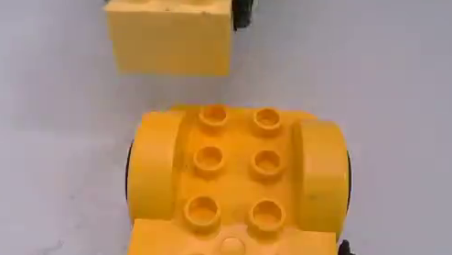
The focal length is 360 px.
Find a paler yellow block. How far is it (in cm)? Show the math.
Pixel: (169, 9)
Opposite edges: (106, 11), (230, 14)
Size in pixels = sqrt((230 - 106)**2 + (14 - 11)**2) = 124 px
Real size ~ 3.1 cm
Distance from the camera = focal length * real size / size in pixels = 360 * 3.1 / 124 = 9.0 cm
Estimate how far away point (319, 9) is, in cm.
18.5
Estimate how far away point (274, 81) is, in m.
0.152
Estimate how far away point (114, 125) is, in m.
0.138
